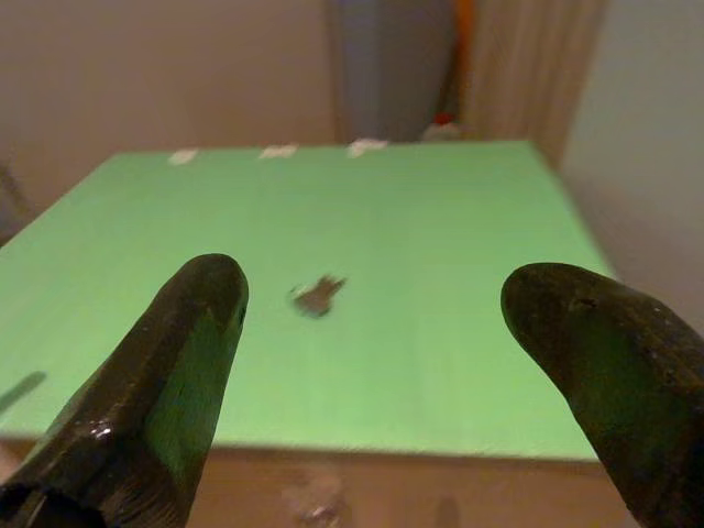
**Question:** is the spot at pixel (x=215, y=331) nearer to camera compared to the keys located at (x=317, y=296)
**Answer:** Yep.

